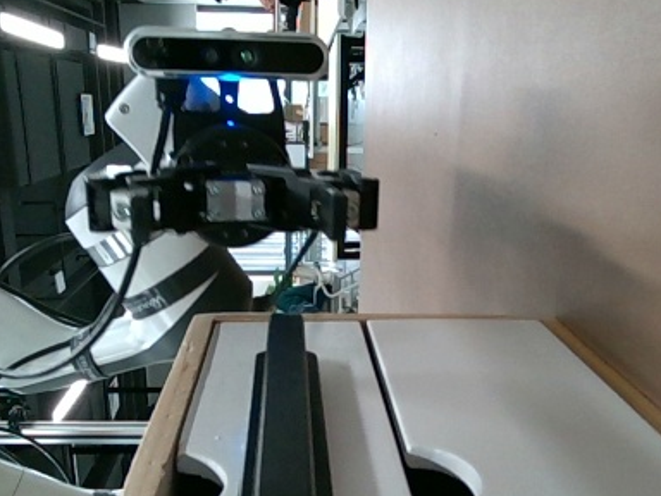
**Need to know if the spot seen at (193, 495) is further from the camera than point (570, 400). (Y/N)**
N

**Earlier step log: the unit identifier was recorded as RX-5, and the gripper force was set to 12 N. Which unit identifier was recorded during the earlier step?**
The recorded unit identifier was RX-5.

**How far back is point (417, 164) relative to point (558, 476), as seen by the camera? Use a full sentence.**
Compared with point (558, 476), point (417, 164) is farther from the lens by 0.653m.

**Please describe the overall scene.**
A white robotic arm with a black gripper and a silver-framed camera bar faces the viewer on the left. In the foreground is a wood-edged structure with white panels that have curved cutouts, and a dark elongated bar extends over it. A large pale brown surface fills the right side, while cables, lights and assorted equipment are visible in the background.

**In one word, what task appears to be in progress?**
Manipulation

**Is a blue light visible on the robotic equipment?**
Yes, a blue light is visible.

